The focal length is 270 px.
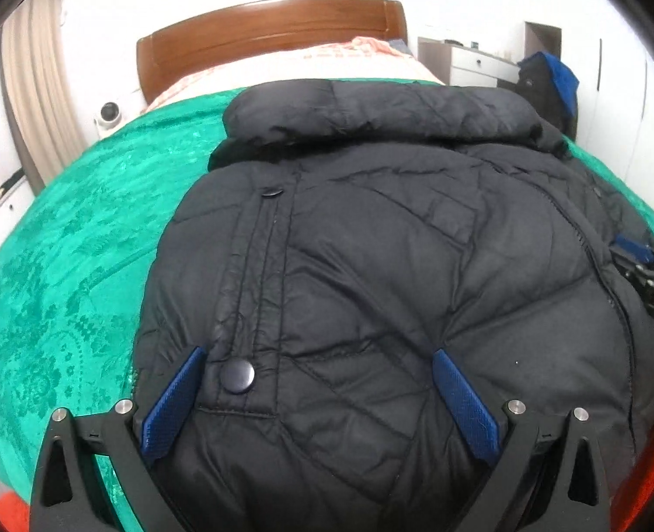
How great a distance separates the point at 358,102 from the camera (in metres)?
0.23

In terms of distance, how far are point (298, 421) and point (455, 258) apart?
107 millimetres

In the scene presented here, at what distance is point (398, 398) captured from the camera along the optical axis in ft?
0.32

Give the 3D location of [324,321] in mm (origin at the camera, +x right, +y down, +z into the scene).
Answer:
(-1, 24, 114)

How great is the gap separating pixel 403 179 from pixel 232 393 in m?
0.17

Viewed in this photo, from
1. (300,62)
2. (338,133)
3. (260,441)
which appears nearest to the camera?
(260,441)

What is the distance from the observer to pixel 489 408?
64 mm

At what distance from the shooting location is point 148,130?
519mm

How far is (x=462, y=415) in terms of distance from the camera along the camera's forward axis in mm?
75

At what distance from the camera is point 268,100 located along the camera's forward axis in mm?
235

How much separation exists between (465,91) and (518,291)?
0.994 feet

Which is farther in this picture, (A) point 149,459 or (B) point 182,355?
(B) point 182,355

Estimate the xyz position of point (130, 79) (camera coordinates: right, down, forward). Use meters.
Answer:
(-1.524, -1.489, 1.280)

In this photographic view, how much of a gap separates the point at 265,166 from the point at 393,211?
0.12 metres

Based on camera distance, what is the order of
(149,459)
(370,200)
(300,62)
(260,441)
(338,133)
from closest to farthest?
1. (149,459)
2. (260,441)
3. (370,200)
4. (338,133)
5. (300,62)

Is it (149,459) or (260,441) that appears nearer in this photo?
(149,459)

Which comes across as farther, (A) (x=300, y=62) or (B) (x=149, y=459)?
(A) (x=300, y=62)

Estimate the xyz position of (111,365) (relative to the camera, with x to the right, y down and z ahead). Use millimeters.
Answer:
(-135, 61, 118)

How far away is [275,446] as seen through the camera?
82 mm

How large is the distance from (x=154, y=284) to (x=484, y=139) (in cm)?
34.7

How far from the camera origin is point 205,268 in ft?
0.45

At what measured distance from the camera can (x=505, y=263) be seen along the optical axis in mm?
118

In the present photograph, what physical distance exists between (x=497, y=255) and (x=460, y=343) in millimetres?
52
